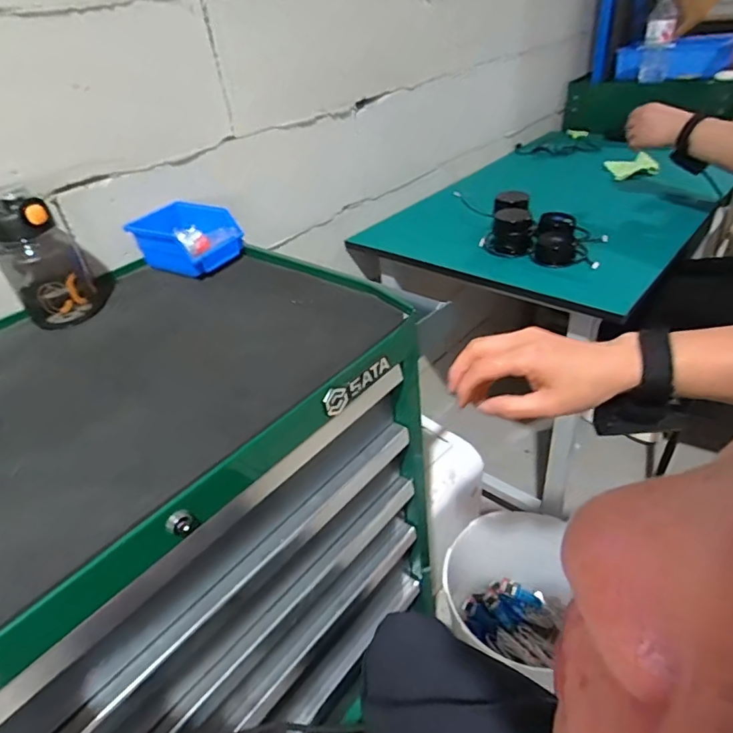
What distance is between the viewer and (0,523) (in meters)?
0.404

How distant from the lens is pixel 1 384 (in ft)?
1.863

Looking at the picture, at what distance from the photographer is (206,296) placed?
2.209 ft

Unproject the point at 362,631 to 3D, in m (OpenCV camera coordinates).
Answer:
(-0.006, 0.434, 0.826)

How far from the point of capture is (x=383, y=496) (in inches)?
28.54

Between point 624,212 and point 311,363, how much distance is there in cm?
85.3

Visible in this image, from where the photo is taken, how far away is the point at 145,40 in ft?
2.373

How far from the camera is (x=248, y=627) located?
59.4 cm

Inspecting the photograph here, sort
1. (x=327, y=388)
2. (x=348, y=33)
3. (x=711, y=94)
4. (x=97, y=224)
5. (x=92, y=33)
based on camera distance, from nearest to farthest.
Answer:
1. (x=327, y=388)
2. (x=92, y=33)
3. (x=97, y=224)
4. (x=348, y=33)
5. (x=711, y=94)

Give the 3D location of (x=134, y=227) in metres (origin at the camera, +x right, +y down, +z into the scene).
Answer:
(-0.347, -0.207, 0.753)

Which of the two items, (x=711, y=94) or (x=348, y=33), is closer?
(x=348, y=33)

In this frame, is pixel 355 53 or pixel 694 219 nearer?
pixel 694 219

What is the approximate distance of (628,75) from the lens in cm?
150.5

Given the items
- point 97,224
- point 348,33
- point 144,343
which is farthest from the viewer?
point 348,33

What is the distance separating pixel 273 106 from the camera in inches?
58.46

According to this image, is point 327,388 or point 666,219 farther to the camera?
point 666,219

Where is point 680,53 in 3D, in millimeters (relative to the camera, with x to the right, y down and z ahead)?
(876, -873, 1405)

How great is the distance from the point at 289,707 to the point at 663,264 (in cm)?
94.0

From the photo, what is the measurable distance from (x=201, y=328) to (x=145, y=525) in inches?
10.40

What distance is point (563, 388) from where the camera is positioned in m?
0.407

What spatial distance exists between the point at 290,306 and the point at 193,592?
343mm

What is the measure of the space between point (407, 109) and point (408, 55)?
0.394ft

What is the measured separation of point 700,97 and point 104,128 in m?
1.506
